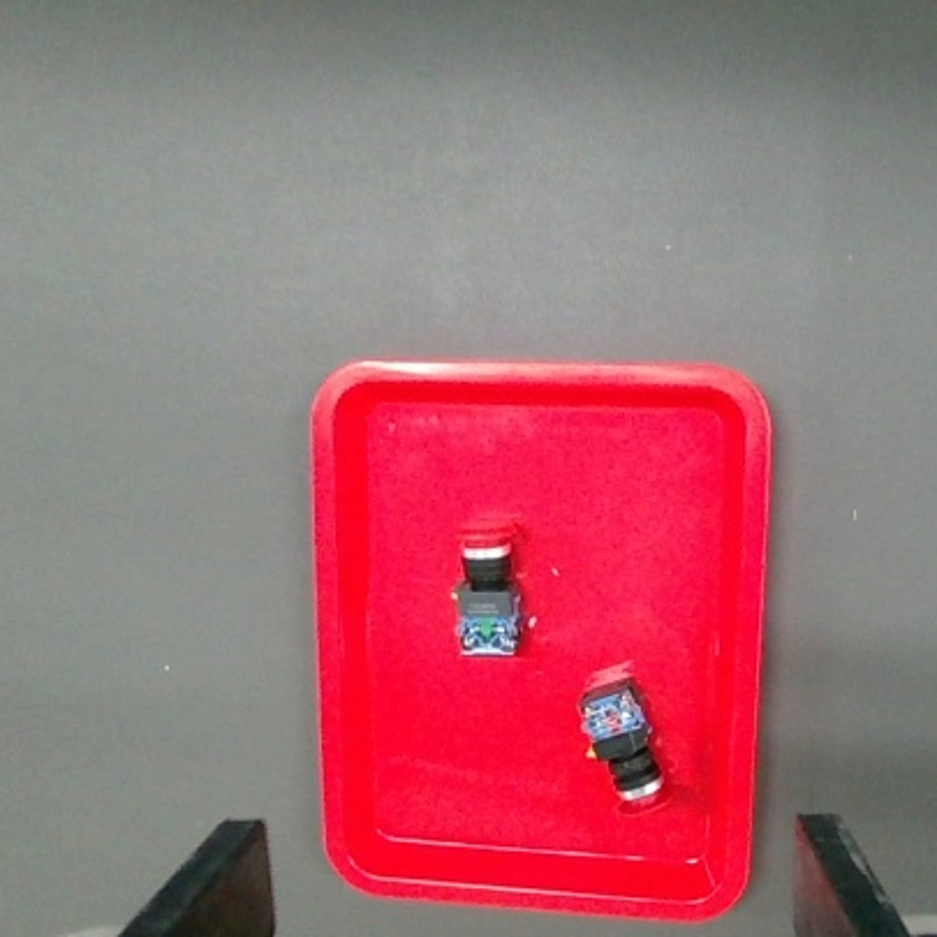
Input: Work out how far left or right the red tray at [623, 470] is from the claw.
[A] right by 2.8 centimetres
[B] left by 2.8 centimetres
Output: A
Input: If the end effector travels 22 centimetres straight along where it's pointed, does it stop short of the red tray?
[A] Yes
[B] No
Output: A
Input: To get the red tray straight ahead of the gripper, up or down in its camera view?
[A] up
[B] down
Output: A
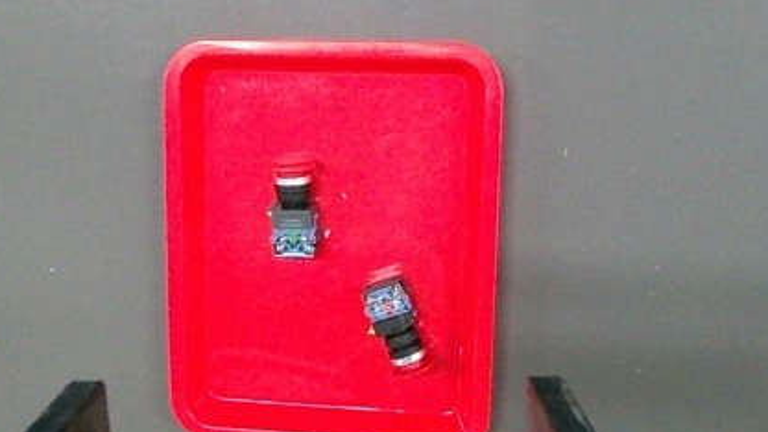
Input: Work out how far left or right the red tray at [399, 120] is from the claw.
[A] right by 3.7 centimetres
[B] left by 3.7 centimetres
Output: A
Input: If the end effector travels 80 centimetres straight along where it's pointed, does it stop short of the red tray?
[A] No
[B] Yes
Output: A
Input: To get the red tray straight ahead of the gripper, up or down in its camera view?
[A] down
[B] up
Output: B
